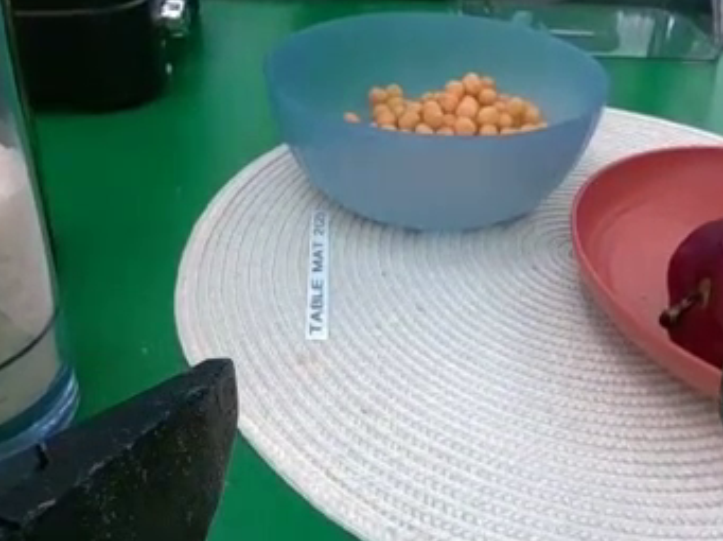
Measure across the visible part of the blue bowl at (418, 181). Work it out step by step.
True size ≈ 14.8 cm
Opposite edges: (278, 121), (596, 121)
Size in the image = 596 − 278 = 318 px
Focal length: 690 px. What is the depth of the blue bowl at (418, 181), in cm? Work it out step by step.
Depth = focal length × true size / size in the image = 690 × 14.8 / 318 = 32.1 cm
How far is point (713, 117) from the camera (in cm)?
49.4
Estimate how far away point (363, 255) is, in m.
0.33
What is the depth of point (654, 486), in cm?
23.1
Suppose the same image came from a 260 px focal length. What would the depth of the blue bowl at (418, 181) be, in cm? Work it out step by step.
Depth = focal length × true size / size in the image = 260 × 14.8 / 318 = 12.1 cm
